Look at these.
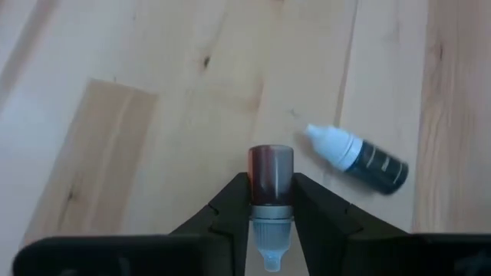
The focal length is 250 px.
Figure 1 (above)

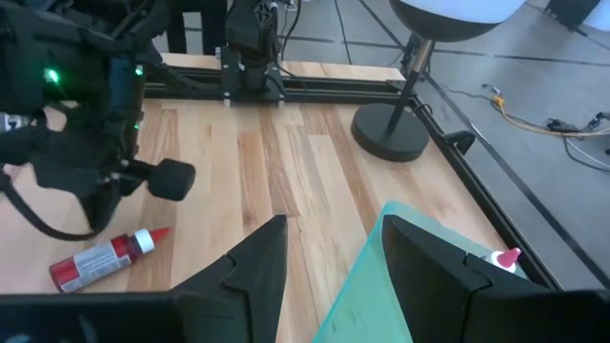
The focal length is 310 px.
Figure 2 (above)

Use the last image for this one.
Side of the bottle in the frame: left.
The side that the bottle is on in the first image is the right.
